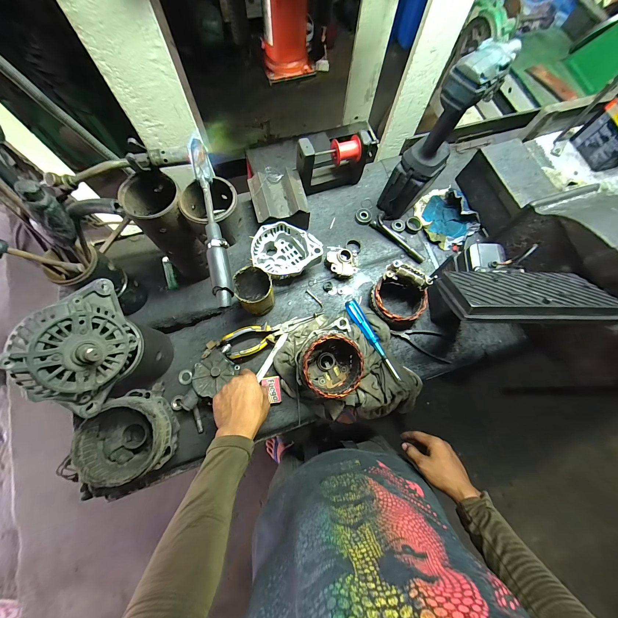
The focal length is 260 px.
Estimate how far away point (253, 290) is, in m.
0.504
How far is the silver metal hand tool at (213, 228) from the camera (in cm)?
38.4
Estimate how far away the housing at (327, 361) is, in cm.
50.7
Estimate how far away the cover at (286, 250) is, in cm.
59.5
